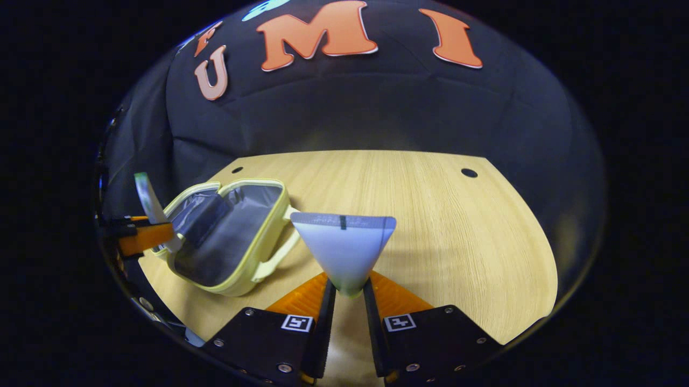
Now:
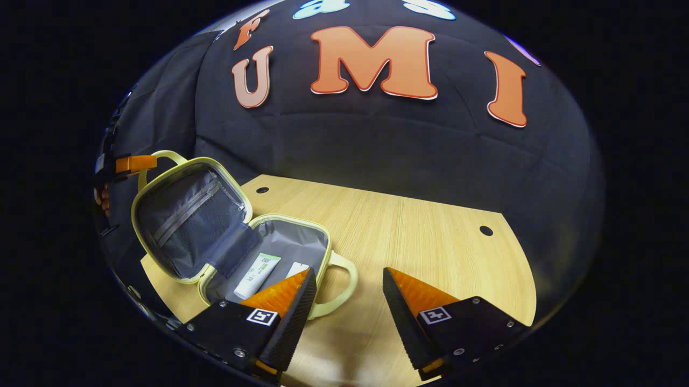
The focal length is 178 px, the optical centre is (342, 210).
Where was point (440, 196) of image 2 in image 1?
[411, 144]
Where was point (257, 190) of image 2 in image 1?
[233, 171]
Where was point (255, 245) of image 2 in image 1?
[226, 213]
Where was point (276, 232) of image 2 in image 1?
[246, 198]
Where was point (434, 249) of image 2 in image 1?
[407, 192]
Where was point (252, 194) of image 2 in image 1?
[228, 176]
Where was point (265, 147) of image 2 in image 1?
[234, 130]
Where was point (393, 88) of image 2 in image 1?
[334, 50]
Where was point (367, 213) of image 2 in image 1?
[335, 169]
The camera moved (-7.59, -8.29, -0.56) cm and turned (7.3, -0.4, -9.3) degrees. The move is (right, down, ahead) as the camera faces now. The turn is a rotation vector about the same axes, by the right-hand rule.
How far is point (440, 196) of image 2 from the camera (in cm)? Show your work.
Match in image 1: (411, 144)
Lens distortion: too large to triangulate
Estimated depth ≈ 55.1 cm
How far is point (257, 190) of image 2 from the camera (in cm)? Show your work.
Match in image 1: (233, 171)
Lens distortion: too large to triangulate
Estimated depth ≈ 69.2 cm
